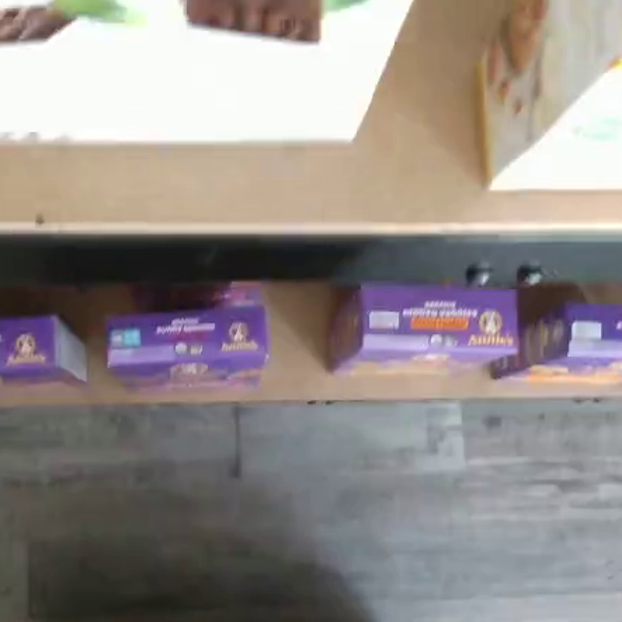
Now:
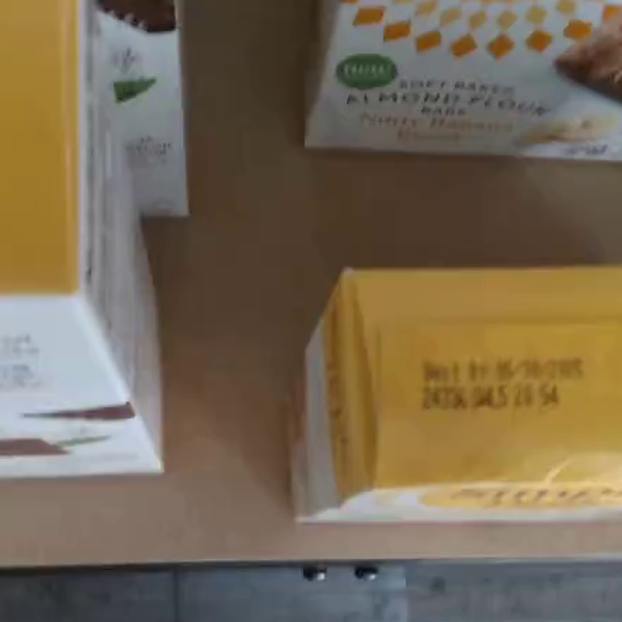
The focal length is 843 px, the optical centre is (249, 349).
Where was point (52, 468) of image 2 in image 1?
[267, 100]
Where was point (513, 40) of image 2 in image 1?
out of view
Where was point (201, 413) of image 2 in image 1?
[386, 87]
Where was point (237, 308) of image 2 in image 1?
out of view
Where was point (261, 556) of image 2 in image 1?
[448, 225]
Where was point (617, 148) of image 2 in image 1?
out of view
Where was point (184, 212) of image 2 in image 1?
out of view
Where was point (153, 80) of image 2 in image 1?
out of view
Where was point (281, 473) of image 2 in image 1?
[467, 147]
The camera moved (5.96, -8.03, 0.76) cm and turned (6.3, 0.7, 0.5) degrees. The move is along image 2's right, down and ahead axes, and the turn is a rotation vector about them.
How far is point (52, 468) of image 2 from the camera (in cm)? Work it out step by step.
In image 1: (267, 100)
Lens distortion: small
With the camera's turn undone = (267, 100) rotated by (-6.3, -0.7, -0.5) degrees = (255, 198)
Parallax in y = 198 - 468 = -270 px
Pixels from centre = 198 - 349 = -151 px
Depth = (focal length * move down - pixels from centre * move ahead) / parallax = (843 * (-8.03) - (-151) * 0.76) / (-270) = (-6769.29 - (-114.76)) / (-270) = -6654.53 / (-270) = 24.6 cm
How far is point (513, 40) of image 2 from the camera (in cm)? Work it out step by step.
In image 1: out of view, so can't triangulate
Depth ~ 24.8 cm
